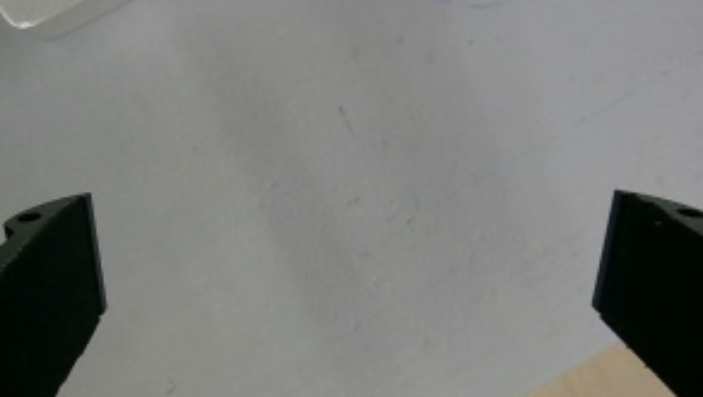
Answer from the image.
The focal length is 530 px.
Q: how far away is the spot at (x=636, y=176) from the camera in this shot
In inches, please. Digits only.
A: 11.3
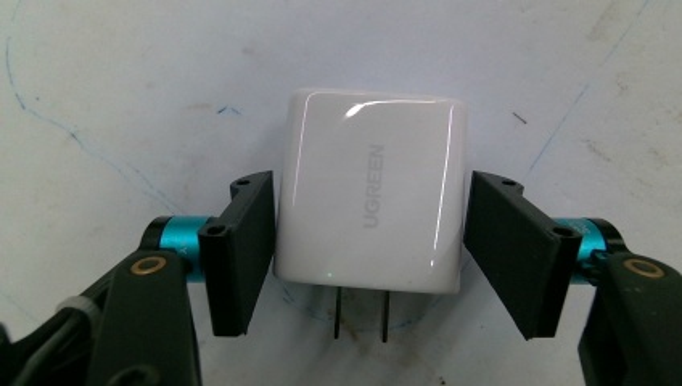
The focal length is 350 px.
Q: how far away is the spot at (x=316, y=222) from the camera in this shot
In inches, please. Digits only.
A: 3.0
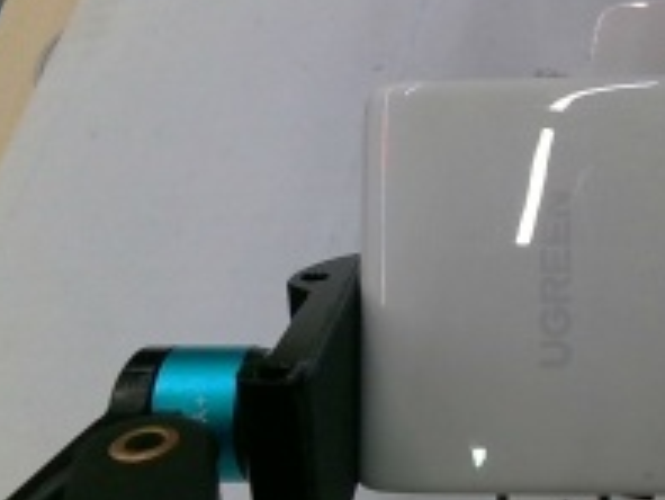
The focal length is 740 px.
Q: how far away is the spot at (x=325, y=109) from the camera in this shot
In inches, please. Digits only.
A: 12.1
